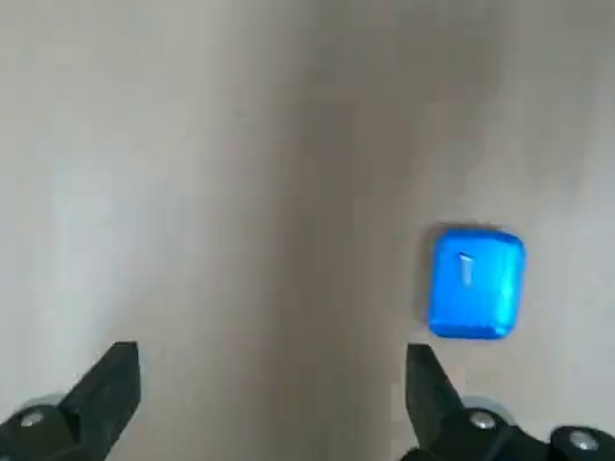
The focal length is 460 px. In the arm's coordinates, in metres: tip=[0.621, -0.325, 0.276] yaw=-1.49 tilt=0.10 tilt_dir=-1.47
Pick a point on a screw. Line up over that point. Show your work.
Screw: at (580, 439)
Going straight down, the gripper lands at: (267, 219)
Error right in the image ≈ 0.058 m
Error up in the image ≈ 0.012 m, after correcting for the viewing angle (in raw pixels, the point is below the landing spot)
Image right, in the arm's axes = (cos(yaw), sin(yaw)) = (cos(-1.49), sin(-1.49)) = (0.081, -0.997)
Image up, in the arm's axes = (-sin(yaw), cos(yaw)) = (0.997, 0.081)
Move = error right * image right + error up * image up = 0.058 * (0.081, -0.997) + 0.012 * (0.997, 0.081) = (0.017, -0.057) m
Goal = tip + move = (0.621, -0.325) + (0.017, -0.057) = (0.638, -0.382) m
Length of the move = sqrt(0.017^2 + (-0.057)^2) = 0.059 m
Lined up already (within 0.02 m)? 0.059 >= 0.02, so no
